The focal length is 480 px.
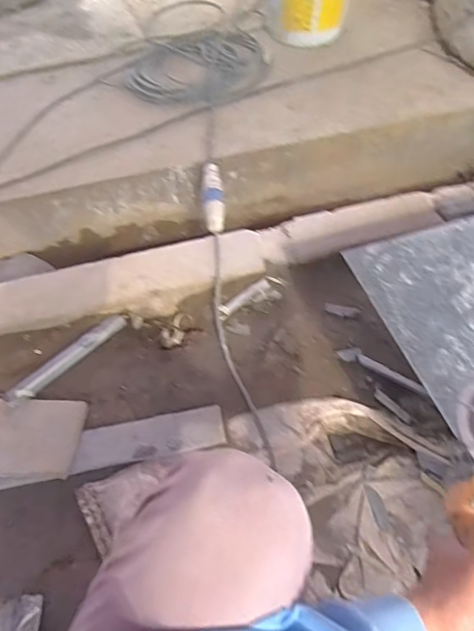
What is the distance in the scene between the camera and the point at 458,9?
5.461 feet

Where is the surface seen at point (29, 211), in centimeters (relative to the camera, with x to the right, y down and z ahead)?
(-55.7, -28.1, 128.8)

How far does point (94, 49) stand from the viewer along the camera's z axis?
1.62 meters

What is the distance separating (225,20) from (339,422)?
1.55 m

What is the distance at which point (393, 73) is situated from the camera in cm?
152.0

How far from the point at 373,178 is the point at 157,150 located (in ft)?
2.16

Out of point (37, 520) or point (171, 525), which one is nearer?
point (171, 525)

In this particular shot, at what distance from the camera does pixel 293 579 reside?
1.120 ft

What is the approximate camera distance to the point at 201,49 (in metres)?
1.53

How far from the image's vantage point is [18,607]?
71.5cm

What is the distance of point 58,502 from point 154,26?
1629mm

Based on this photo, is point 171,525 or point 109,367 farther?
point 109,367

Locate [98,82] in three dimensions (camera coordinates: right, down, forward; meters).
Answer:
(-0.430, -0.723, 1.486)

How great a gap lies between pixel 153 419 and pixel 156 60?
122.5cm

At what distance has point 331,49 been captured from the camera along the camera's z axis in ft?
5.27

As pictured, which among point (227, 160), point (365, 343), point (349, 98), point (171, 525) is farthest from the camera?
point (349, 98)

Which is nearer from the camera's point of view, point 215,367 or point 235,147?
point 215,367

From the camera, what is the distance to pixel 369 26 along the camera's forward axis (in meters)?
1.69

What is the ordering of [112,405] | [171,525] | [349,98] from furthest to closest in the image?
1. [349,98]
2. [112,405]
3. [171,525]

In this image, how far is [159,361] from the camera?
0.98 metres

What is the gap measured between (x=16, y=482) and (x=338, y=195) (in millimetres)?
1174

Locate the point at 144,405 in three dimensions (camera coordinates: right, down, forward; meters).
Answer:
(-0.174, 0.169, 0.900)

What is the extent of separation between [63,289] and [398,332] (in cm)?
70.0
